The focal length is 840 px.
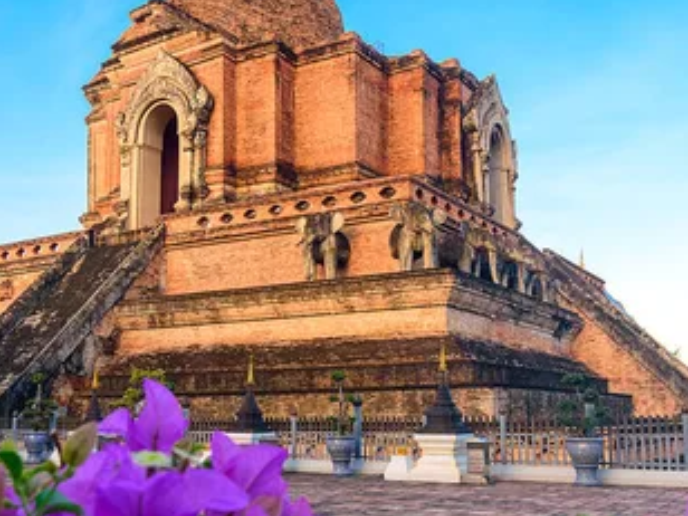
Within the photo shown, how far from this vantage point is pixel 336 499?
10153 millimetres

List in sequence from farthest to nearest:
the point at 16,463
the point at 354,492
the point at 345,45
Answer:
the point at 345,45 > the point at 354,492 > the point at 16,463

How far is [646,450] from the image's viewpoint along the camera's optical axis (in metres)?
12.5

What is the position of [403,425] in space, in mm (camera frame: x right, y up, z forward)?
(992, -2815, 14041)

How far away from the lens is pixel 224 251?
21.6 metres

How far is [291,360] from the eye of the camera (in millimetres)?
17529

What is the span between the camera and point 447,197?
68.6ft

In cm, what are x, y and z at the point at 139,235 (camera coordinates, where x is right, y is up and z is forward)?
(-561, 60, 2311)

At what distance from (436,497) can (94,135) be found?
21.4 meters

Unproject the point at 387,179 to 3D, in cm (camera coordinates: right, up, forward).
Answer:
(98, 176, 1937)

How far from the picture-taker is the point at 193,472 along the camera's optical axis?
2.75ft

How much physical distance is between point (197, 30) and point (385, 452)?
50.9 ft

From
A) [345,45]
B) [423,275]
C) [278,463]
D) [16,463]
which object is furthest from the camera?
[345,45]

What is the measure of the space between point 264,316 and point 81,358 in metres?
4.54

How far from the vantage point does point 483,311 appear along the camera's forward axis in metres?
18.0

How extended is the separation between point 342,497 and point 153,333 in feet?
35.9

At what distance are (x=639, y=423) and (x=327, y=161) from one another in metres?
13.2

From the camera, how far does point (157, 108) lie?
2536 centimetres

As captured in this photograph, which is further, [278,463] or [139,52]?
[139,52]

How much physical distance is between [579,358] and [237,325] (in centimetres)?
913

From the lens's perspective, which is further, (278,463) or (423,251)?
(423,251)

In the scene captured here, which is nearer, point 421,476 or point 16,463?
point 16,463

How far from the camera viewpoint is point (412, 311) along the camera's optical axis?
670 inches
